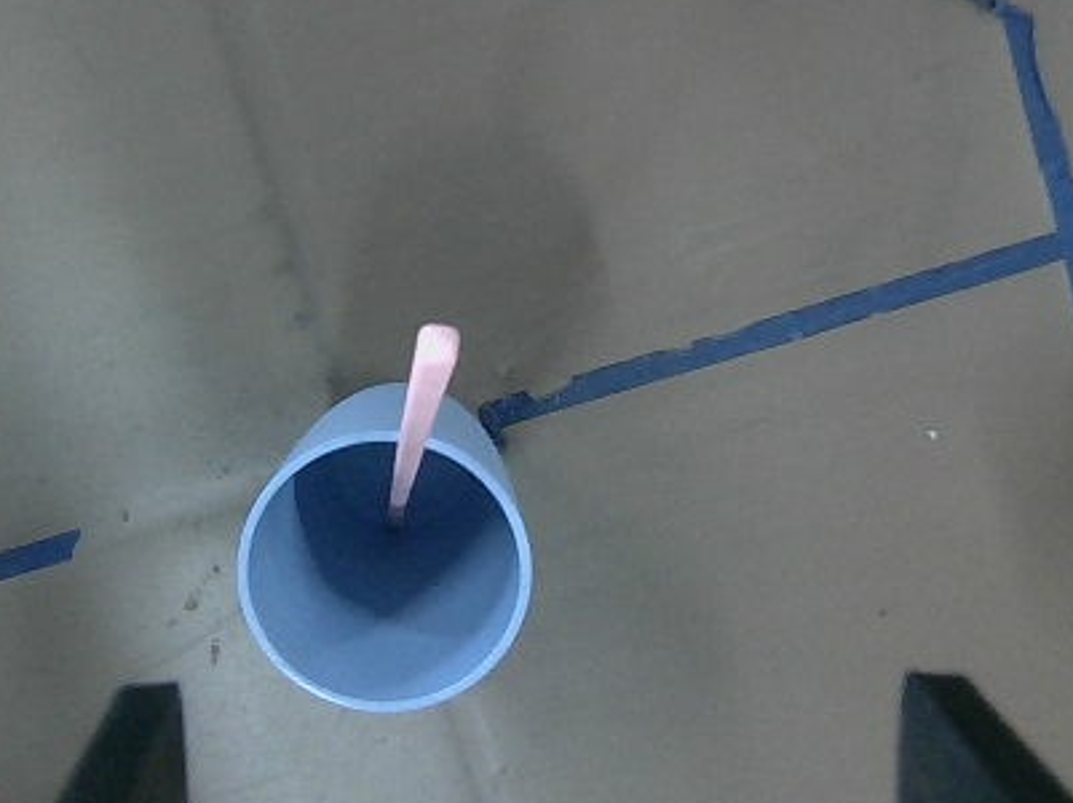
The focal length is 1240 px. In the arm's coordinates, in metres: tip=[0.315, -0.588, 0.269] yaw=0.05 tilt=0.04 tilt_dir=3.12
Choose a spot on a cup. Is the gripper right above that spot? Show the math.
Cup: pixel (381, 579)
Going straight down, the gripper lands at: (516, 363)
Gap right in the picture: about -0.045 m
Gap up in the picture: about -0.064 m
Picture right, in the arm's axes = (cos(yaw), sin(yaw)) = (cos(0.05), sin(0.05)) = (0.999, 0.050)
Picture up, in the arm's axes = (-sin(yaw), cos(yaw)) = (-0.050, 0.999)
Move = gap right * picture right + gap up * picture up = -0.045 * (0.999, 0.050) + (-0.064) * (-0.050, 0.999) = (-0.042, -0.066) m
Goal = tip + move = (0.315, -0.588) + (-0.042, -0.066) = (0.273, -0.654) m
Length of the move = sqrt((-0.042)^2 + (-0.066)^2) = 0.078 m
Lined up (within 0.02 m)? 0.078 >= 0.02, so no
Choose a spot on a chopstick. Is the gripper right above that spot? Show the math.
Chopstick: pixel (424, 400)
Going straight down, the gripper lands at: (516, 363)
Gap right in the picture: about -0.026 m
Gap up in the picture: about 0.008 m, ignoring height (the point only appears below the landing spot because of the viewpoint)
Picture right, in the arm's axes = (cos(yaw), sin(yaw)) = (cos(0.05), sin(0.05)) = (0.999, 0.050)
Picture up, in the arm's axes = (-sin(yaw), cos(yaw)) = (-0.050, 0.999)
Move = gap right * picture right + gap up * picture up = -0.026 * (0.999, 0.050) + 0.008 * (-0.050, 0.999) = (-0.026, 0.007) m
Goal = tip + move = (0.315, -0.588) + (-0.026, 0.007) = (0.289, -0.581) m
Length of the move = sqrt((-0.026)^2 + 0.007^2) = 0.027 m
Lined up (within 0.02 m)? 0.027 >= 0.02, so no
